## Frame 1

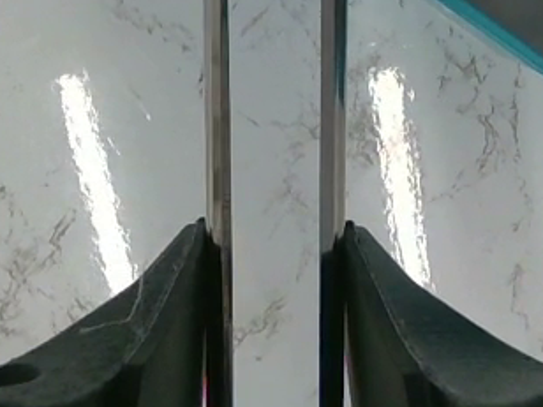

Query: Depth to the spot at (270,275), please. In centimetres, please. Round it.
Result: 28
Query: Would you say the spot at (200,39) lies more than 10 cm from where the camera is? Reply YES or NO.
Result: YES.
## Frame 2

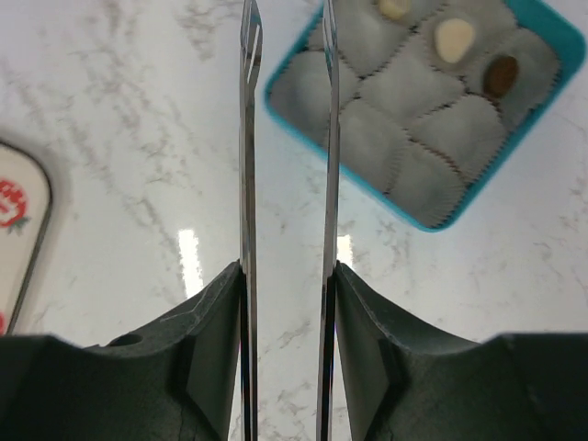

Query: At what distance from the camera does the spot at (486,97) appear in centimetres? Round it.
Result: 29
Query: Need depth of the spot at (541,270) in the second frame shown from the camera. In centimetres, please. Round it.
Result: 33
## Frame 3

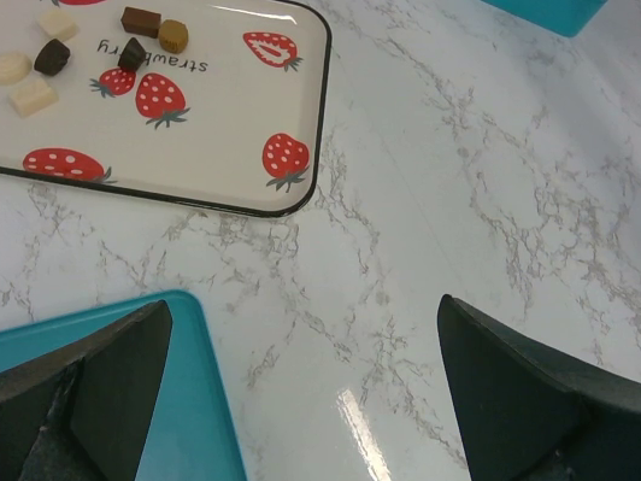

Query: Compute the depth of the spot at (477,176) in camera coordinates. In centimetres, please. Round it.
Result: 50
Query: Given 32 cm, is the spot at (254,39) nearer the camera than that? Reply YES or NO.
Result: NO.
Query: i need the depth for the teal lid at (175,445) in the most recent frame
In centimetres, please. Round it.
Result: 34
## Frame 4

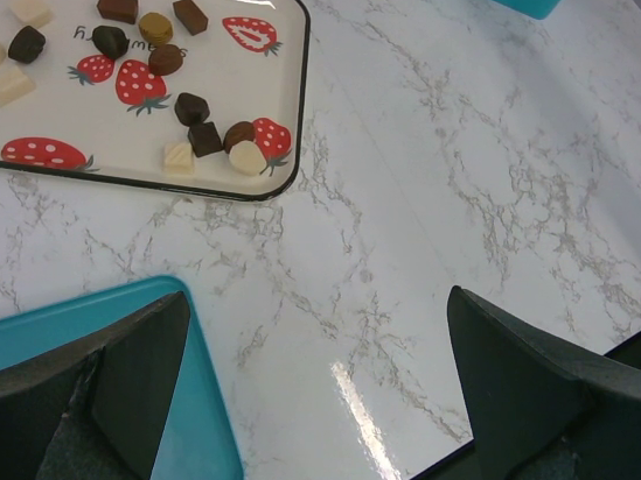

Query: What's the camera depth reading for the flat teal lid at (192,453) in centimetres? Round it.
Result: 34
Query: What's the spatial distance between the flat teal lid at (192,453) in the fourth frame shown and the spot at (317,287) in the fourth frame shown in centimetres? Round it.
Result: 17
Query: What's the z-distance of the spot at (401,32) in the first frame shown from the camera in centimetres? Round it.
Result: 25
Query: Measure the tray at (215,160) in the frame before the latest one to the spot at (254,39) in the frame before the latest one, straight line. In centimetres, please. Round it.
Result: 16
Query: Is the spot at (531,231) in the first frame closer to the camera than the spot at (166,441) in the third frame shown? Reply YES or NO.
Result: YES.
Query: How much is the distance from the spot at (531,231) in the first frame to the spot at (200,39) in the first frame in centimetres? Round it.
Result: 15
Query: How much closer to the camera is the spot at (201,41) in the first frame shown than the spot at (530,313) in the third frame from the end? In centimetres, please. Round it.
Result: 9
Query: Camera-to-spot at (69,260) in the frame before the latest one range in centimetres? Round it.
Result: 38
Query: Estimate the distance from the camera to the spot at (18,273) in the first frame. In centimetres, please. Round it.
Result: 29
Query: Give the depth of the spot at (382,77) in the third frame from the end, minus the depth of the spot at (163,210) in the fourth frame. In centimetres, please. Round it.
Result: -11
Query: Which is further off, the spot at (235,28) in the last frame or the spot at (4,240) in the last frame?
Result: spot at (235,28) in the last frame
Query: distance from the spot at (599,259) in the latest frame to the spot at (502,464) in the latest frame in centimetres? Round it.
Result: 47
